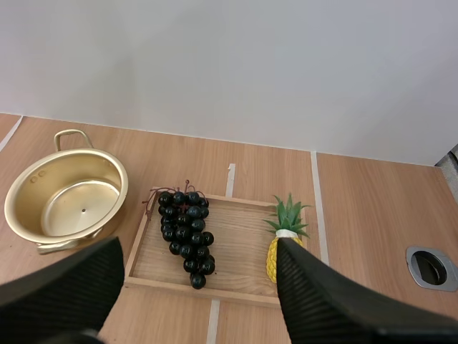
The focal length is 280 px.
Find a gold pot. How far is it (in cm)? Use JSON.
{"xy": [61, 202], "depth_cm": 45.3}
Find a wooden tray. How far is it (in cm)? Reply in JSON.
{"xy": [239, 279], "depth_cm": 40.4}
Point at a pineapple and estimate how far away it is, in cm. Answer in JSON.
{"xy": [288, 227], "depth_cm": 40.2}
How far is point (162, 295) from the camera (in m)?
0.39
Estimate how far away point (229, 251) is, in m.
0.43
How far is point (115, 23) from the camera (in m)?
0.40
